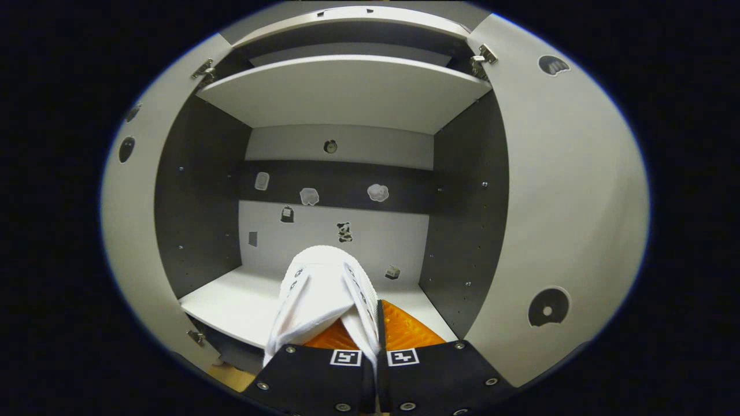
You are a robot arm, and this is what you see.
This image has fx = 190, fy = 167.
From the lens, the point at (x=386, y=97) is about 10.7 inches away.
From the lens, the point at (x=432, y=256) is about 15.5 inches away.
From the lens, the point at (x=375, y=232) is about 17.2 inches away.
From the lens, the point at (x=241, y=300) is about 10.4 inches away.
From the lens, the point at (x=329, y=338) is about 3.2 inches away.
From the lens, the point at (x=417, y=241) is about 17.5 inches away.
